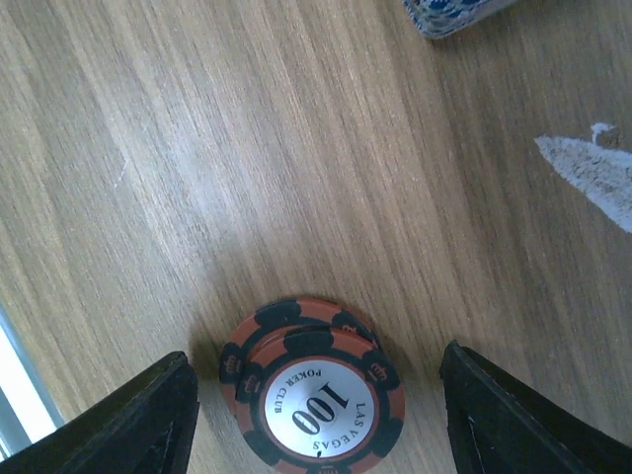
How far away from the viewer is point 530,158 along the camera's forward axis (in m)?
0.086

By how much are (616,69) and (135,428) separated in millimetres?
117

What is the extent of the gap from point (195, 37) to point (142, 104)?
1.9 centimetres

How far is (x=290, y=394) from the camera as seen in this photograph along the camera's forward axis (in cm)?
8.9

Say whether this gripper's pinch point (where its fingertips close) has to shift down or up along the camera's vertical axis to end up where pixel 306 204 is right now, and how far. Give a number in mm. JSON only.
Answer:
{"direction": "up", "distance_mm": 41}

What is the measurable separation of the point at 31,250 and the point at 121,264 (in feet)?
0.078

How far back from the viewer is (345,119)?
8.6 centimetres

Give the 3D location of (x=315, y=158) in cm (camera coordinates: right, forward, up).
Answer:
(0.0, 8.8, 1.8)

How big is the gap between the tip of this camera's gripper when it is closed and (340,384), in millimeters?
9

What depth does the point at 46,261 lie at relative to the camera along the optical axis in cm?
9.7

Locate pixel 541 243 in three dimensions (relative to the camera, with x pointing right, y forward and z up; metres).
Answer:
(0.052, 0.089, -0.001)

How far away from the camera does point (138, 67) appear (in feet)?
0.284

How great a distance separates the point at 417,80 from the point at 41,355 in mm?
118

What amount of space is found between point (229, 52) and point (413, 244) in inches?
2.36

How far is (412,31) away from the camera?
82 millimetres

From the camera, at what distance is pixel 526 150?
85 millimetres

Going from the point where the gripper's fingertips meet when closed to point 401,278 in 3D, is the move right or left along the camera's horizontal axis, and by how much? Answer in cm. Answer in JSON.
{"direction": "right", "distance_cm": 2.0}

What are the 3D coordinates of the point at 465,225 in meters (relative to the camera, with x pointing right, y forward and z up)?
(0.034, 0.089, 0.003)

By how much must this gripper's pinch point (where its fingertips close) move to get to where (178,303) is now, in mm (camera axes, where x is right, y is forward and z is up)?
(-36, 1, 17)

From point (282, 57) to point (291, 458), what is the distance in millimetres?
93

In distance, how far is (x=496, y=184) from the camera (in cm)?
8.7

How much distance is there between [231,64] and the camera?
0.085 meters
